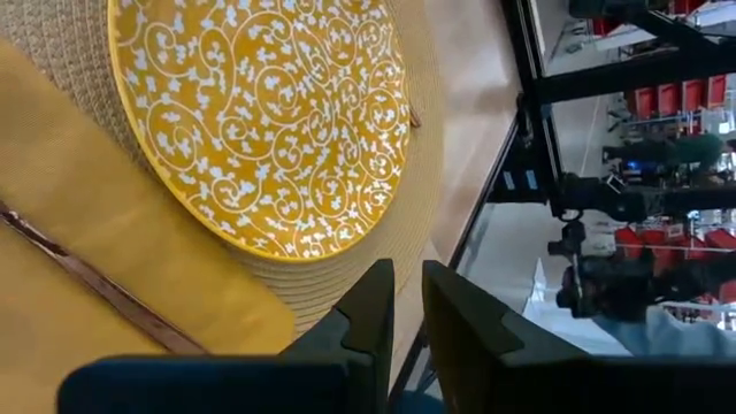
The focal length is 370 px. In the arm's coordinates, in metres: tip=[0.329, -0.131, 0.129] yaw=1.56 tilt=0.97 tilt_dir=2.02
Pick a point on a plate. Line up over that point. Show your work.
Plate: at (261, 85)
Spot straight below the gripper: (196, 253)
Offset right in the picture ≈ 0.037 m
Offset up in the picture ≈ 0.094 m
Picture right, in the arm's axes = (cos(yaw), sin(yaw)) = (cos(1.56), sin(1.56)) = (0.011, 1.000)
Picture up, in the arm's axes = (-sin(yaw), cos(yaw)) = (-1.000, 0.011)
Move = offset right × picture right + offset up × picture up = 0.037 × (0.011, 1.000) + 0.094 × (-1.000, 0.011) = (-0.094, 0.038) m
Target = tip + move = (0.329, -0.131) + (-0.094, 0.038) = (0.235, -0.093) m
Distance to move = √((-0.094)² + 0.038²) = 0.101 m
Already lined up (within 0.02 m)? 0.101 ≥ 0.02, so no
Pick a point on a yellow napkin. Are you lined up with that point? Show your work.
Yellow napkin: at (75, 188)
Spot straight below the gripper: (196, 253)
Offset right in the picture ≈ -0.049 m
Offset up in the picture ≈ 0.029 m
Picture right, in the arm's axes = (cos(yaw), sin(yaw)) = (cos(1.56), sin(1.56)) = (0.011, 1.000)
Picture up, in the arm's axes = (-sin(yaw), cos(yaw)) = (-1.000, 0.011)
Move = offset right × picture right + offset up × picture up = -0.049 × (0.011, 1.000) + 0.029 × (-1.000, 0.011) = (-0.030, -0.049) m
Target = tip + move = (0.329, -0.131) + (-0.030, -0.049) = (0.299, -0.180) m
Distance to move = √((-0.030)² + (-0.049)²) = 0.057 m
Lined up (within 0.02 m)? 0.057 ≥ 0.02, so no
